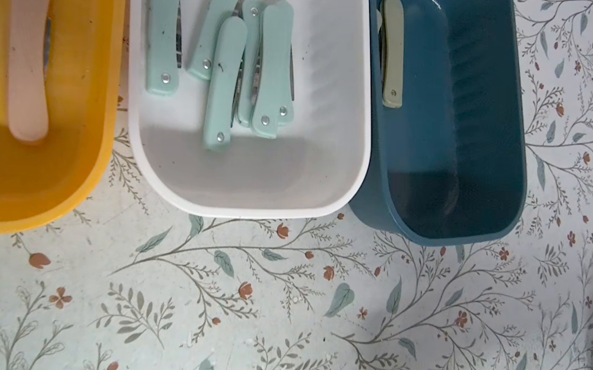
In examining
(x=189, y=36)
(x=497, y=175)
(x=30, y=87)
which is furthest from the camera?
(x=497, y=175)

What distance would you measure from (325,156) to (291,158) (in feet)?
0.090

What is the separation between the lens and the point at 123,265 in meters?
0.240

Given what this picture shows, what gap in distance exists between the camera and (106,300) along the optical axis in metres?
0.234

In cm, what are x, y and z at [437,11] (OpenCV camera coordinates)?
(14.2, -16.8, 39.9)

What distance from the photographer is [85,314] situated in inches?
8.97

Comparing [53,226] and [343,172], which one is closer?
[53,226]

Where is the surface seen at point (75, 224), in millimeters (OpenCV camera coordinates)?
(-144, 24, 228)

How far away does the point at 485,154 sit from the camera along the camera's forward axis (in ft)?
1.276

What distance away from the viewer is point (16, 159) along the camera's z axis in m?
0.215

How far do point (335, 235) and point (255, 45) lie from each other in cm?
15.9

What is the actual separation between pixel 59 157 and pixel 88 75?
5.5 cm

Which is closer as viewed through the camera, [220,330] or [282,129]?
[220,330]

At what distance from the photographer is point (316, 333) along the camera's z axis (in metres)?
0.306

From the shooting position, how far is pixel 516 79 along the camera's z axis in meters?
0.367

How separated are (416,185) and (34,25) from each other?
323 mm

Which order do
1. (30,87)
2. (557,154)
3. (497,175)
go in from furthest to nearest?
1. (557,154)
2. (497,175)
3. (30,87)

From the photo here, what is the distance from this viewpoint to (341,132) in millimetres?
298

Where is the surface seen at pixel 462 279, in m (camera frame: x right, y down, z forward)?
(0.162, 0.088, 0.386)

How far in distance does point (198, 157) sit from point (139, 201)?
1.97 inches

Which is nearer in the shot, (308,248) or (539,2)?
(308,248)

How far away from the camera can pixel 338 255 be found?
0.320 meters

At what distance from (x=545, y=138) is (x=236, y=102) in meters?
0.393
